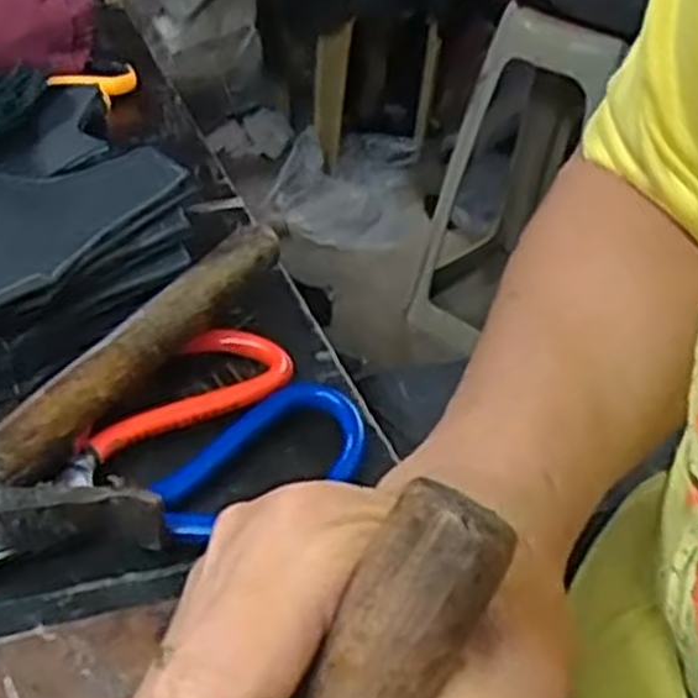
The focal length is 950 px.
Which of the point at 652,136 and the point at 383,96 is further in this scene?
the point at 383,96

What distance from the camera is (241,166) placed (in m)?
2.071

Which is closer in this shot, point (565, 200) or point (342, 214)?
point (565, 200)

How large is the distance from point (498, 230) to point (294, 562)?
164.4 cm

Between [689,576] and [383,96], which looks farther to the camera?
[383,96]

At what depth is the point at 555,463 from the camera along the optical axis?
0.878 feet

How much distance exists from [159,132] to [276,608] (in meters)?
0.417

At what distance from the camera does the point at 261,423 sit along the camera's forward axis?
35.3 centimetres

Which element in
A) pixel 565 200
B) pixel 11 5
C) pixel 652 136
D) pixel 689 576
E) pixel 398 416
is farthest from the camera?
pixel 398 416

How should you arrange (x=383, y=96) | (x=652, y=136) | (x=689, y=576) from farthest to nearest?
(x=383, y=96) → (x=652, y=136) → (x=689, y=576)

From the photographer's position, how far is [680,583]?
0.273 meters

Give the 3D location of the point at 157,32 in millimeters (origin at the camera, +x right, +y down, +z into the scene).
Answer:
(-406, -673, 1948)

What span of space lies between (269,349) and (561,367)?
4.99 inches

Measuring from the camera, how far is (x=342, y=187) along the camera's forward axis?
1841 mm

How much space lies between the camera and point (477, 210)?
1988mm

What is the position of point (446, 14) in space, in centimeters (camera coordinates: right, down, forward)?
(20.0, -69.2, 194.6)

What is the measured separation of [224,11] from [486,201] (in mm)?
685

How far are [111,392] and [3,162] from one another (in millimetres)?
155

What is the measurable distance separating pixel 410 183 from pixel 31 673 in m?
1.737

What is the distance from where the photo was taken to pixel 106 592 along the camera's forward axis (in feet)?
0.982

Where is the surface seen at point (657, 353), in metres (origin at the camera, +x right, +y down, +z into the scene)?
(0.096, 0.001, 0.314)

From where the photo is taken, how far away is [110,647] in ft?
0.858

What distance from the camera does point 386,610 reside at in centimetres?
18.3
